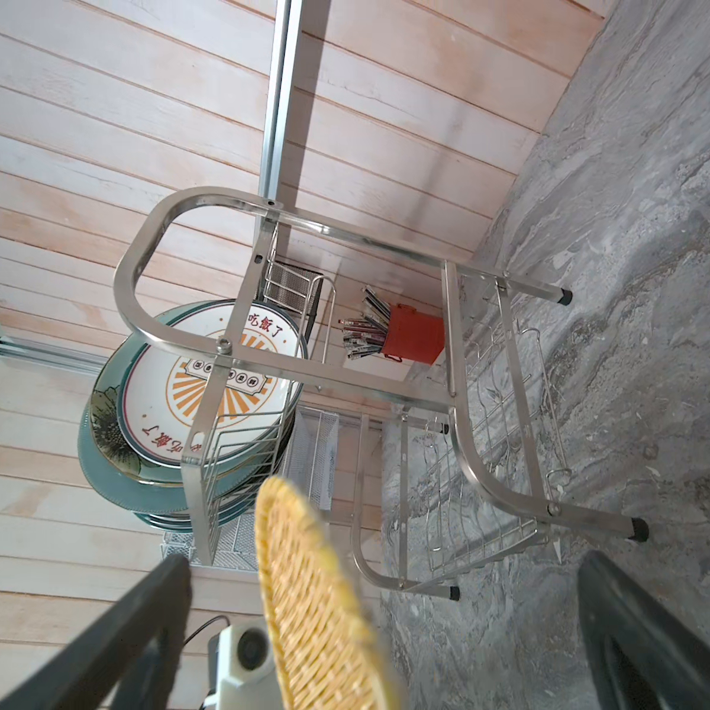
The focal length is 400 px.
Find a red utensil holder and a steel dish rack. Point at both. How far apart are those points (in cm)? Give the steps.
Red utensil holder: pixel (416, 333), depth: about 75.0 cm
Steel dish rack: pixel (502, 435), depth: about 51.0 cm
Difference across the image: about 15.9 cm
Depth difference = 75.0 - 51.0 = 24.0 cm
Total distance = sqrt(difference across the image^2 + depth difference^2) = sqrt(15.9^2 + 24.0^2) = 28.8 cm
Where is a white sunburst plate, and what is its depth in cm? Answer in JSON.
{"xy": [163, 388], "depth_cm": 39.4}
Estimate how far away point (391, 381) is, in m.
0.30
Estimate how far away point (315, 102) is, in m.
0.59
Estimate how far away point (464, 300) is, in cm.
72.0
